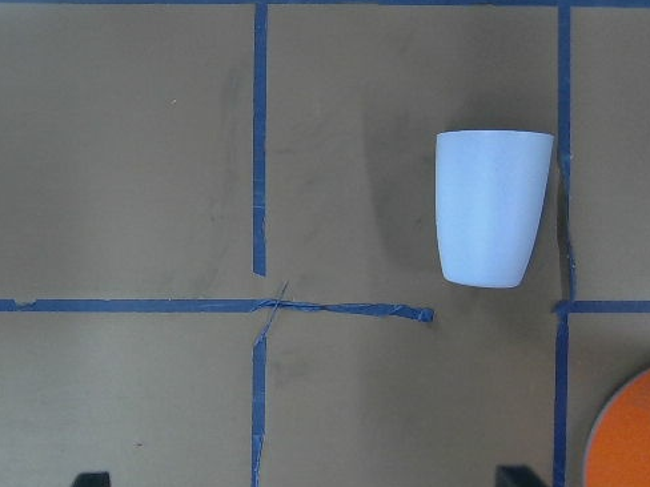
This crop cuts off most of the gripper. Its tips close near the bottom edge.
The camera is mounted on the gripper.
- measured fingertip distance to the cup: 31.5 cm
